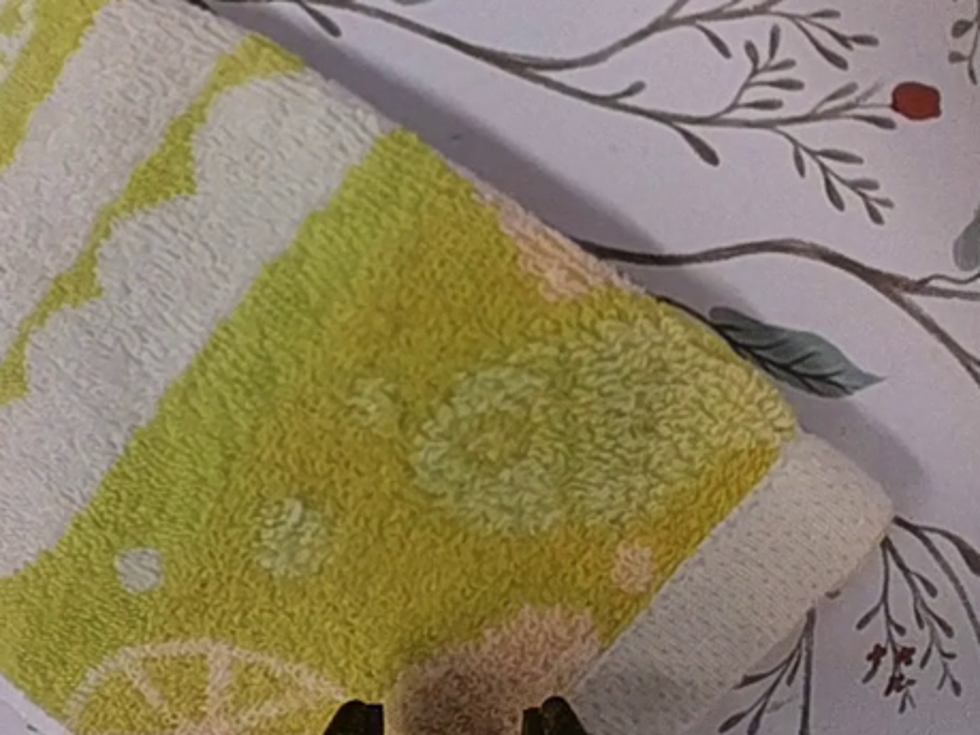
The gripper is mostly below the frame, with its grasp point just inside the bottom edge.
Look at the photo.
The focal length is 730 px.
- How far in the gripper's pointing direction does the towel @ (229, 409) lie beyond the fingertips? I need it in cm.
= 2.4
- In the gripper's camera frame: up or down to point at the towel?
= up
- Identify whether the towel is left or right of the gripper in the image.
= left
